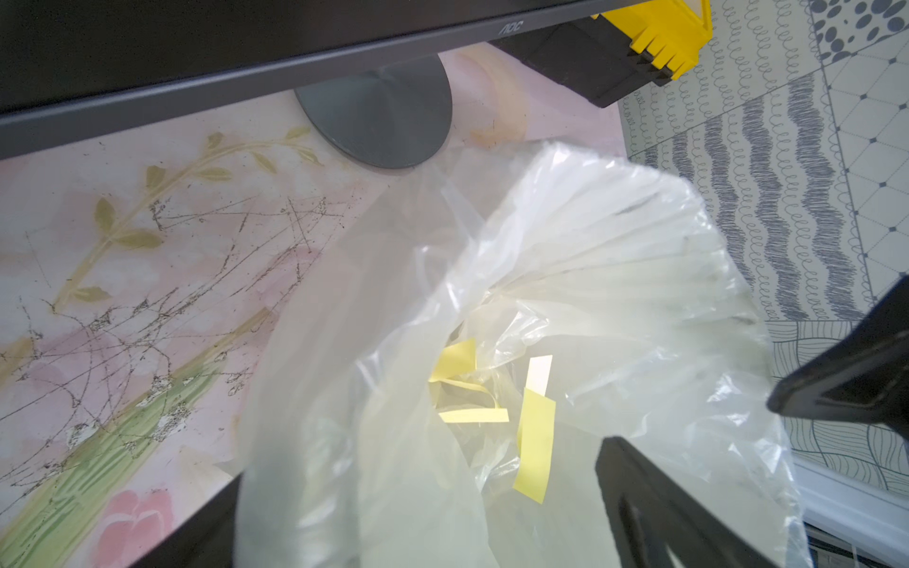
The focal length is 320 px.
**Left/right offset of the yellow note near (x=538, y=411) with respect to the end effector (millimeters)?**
Right: 66 mm

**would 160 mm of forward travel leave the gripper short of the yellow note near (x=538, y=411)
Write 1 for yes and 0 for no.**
0

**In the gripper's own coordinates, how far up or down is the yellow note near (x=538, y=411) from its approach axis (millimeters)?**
Down: 103 mm

